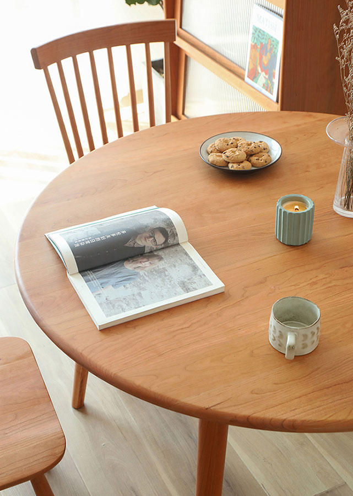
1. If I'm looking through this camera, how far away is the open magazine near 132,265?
About 1.51 m from the camera.
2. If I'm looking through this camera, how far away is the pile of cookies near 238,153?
About 1.75 m from the camera.
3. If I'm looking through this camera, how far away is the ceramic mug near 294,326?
About 1.37 m from the camera.
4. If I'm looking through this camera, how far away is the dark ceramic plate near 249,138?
About 1.86 m from the camera.
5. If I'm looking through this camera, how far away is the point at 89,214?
About 1.66 m from the camera.
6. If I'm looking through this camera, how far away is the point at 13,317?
About 2.33 m from the camera.
